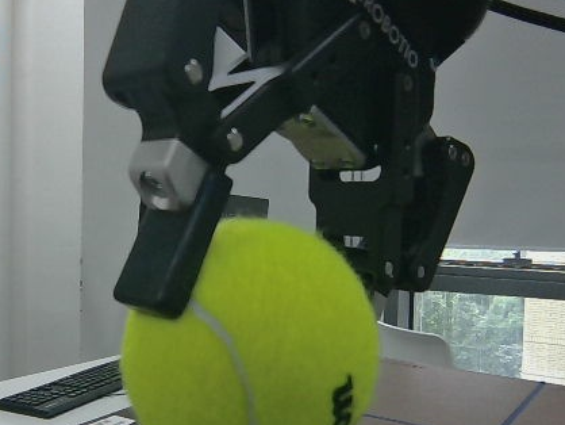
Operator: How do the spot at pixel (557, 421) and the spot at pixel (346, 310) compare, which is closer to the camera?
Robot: The spot at pixel (346, 310).
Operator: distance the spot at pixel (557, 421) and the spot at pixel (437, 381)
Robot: 243 mm.
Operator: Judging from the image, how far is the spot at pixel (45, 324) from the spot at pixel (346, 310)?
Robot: 2489 mm.
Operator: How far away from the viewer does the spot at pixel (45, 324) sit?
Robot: 2420 mm.
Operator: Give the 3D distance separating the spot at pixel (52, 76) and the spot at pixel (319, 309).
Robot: 2537 mm.
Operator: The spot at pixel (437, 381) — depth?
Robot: 1167 mm.
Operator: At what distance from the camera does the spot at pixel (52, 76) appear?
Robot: 2453 mm.
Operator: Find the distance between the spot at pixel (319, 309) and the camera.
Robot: 158 mm.
